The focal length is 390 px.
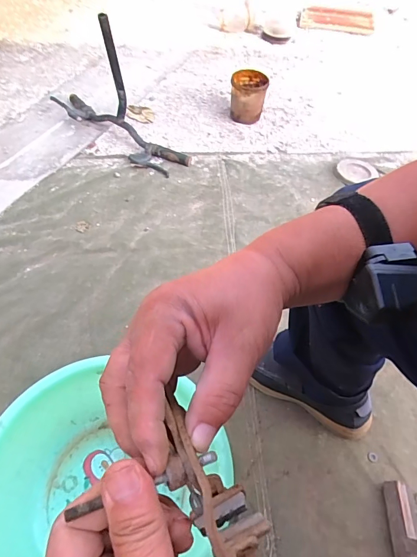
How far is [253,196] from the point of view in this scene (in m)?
1.06

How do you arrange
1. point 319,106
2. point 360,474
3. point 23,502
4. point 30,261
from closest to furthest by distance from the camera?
point 23,502, point 360,474, point 30,261, point 319,106

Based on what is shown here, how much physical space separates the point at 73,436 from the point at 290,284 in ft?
1.90

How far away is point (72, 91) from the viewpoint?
130.0 cm

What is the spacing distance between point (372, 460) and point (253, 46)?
1525 millimetres

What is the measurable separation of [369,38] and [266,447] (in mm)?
1825

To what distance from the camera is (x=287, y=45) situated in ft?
5.05

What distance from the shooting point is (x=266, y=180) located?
110.4 centimetres

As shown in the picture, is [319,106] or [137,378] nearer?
[137,378]

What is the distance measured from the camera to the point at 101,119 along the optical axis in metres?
1.19

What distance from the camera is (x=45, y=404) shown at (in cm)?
60.7

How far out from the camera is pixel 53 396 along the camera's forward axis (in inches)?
24.12

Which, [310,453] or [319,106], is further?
[319,106]

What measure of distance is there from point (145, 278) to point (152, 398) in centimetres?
68.9

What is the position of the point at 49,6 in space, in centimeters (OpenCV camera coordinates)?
(-69.8, -119.3, 169.3)

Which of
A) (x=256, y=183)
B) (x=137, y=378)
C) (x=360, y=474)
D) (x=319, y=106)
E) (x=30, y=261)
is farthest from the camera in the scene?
(x=319, y=106)

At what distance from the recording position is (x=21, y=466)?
1.929 ft

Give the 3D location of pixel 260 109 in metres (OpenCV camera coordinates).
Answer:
(0.171, -0.553, 1.261)

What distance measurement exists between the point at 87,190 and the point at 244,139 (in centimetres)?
51.9

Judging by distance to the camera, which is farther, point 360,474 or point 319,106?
point 319,106

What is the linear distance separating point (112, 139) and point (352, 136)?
84.2cm

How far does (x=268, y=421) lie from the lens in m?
0.70

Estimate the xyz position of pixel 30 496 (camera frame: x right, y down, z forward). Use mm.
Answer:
(-274, 335, 595)
